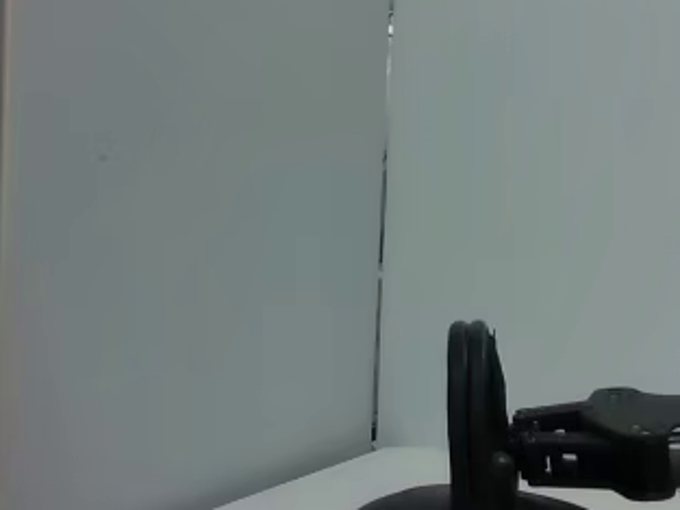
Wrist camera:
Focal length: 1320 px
How far is the handle at x=470, y=400 from me, looking through this camera? Report lengths in inches.
Approx. 17.5 inches

Pixel x=405, y=289: less than 90 inches from camera? Yes or no?
Yes

Report the depth value at pixel x=585, y=237. Report lengths in inches.
Approx. 35.7 inches

What's farther from the viewpoint: pixel x=492, y=174 or pixel x=216, y=335?
Pixel x=492, y=174

Tell which is farther away: pixel x=124, y=402 or pixel x=298, y=443.
Pixel x=298, y=443

Give the 3D distance separating the handle at x=470, y=400 and pixel x=663, y=272. Report lengths in inches.
Approx. 18.7 inches

the camera and pixel x=663, y=272 less than 50 inches apart? Yes or no?
Yes

